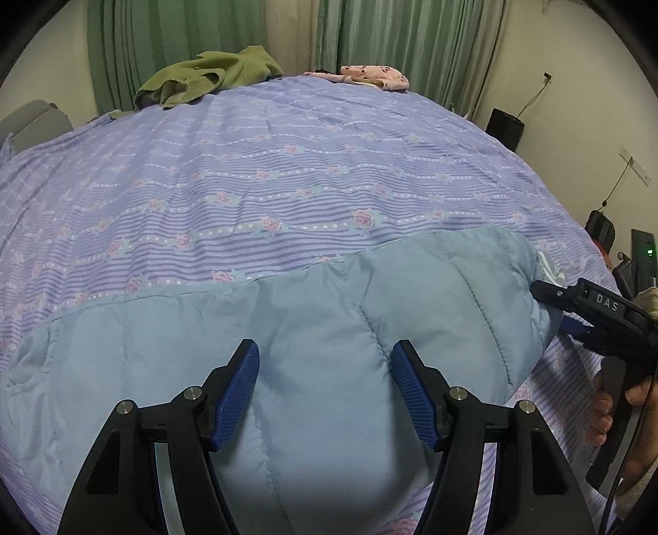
The image puts the bed at <312, 173> at a depth of 28.1 centimeters.
The depth of the pants at <312, 329> is 15.3 centimeters.
The point at <272, 182> is at a depth of 26.5 centimeters.
